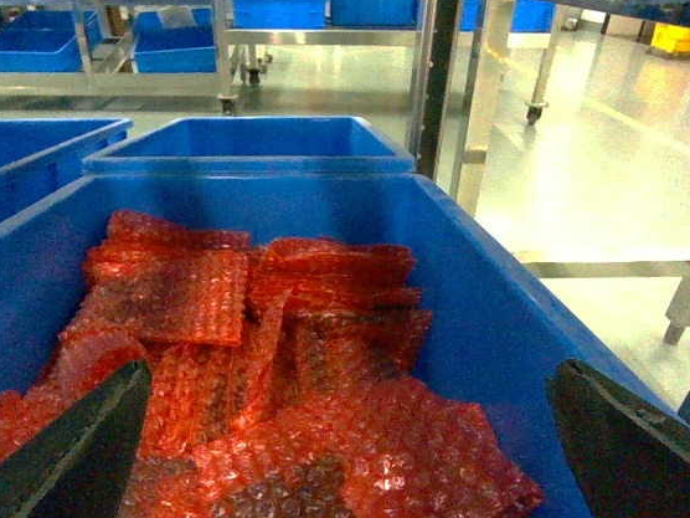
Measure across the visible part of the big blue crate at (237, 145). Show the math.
True size ≈ 34.5 cm
Edges: (114, 146), (396, 144)
Apparent size = sqrt((396 - 114)^2 + (146 - 144)^2) = 282 px
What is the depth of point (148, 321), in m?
0.37
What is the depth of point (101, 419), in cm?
7.9
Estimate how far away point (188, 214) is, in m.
0.51
